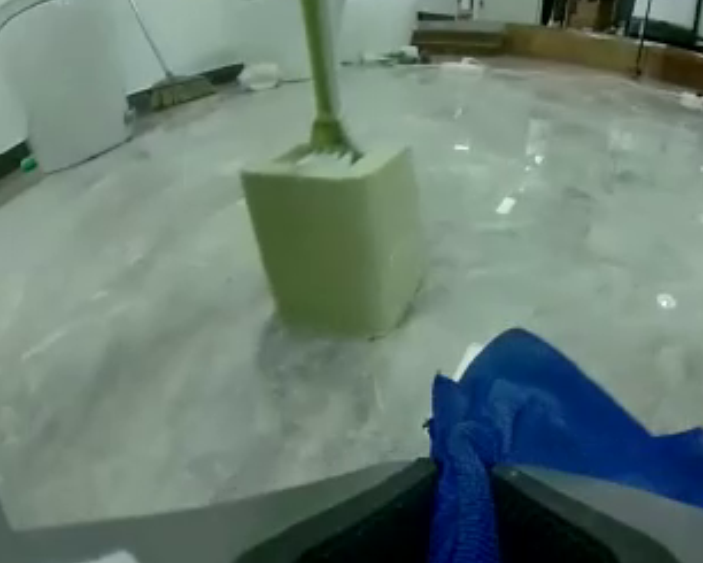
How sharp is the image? The image is rather soft and blurry, with little fine detail.
Checking: how far is the pale green holder at (334, 244) from my camera right now? Round it. ~20 centimeters
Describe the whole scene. A gripper holds a blue cloth above a shiny, grey-white floor. In front of it stands a pale green block-shaped holder with a green handle rising from its top. A broom and a large white cylindrical object are in the background near a pale wall.
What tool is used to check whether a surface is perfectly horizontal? A spirit level.
What's the depth to point (198, 187)? Round it. ~53 centimeters
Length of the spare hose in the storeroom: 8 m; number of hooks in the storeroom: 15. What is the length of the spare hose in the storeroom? The spare hose is 8 m long.
How far does point (276, 187) lie from the point of view of this shot? Round it. ~19 centimeters
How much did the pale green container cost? The photo can't tell.
